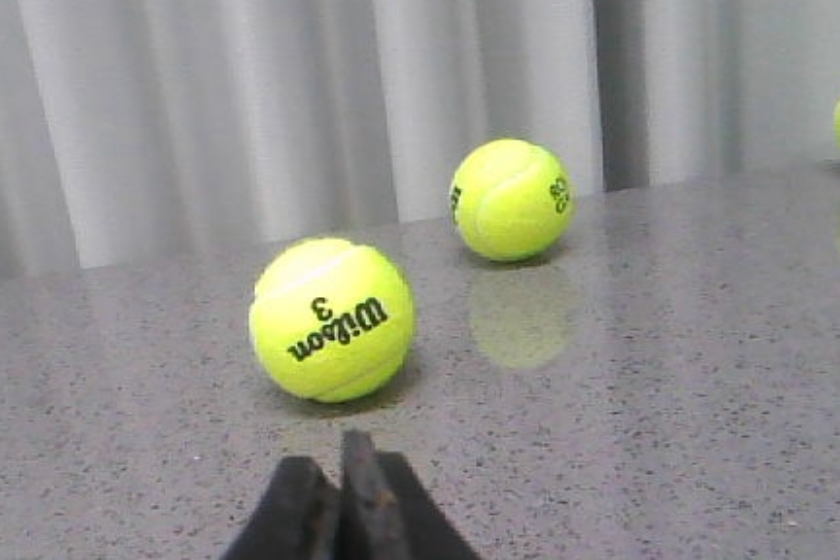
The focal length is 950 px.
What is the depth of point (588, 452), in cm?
32.9
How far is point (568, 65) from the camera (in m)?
0.64
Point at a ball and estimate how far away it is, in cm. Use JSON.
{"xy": [331, 315], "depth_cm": 36.6}
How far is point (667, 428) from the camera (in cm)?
33.7
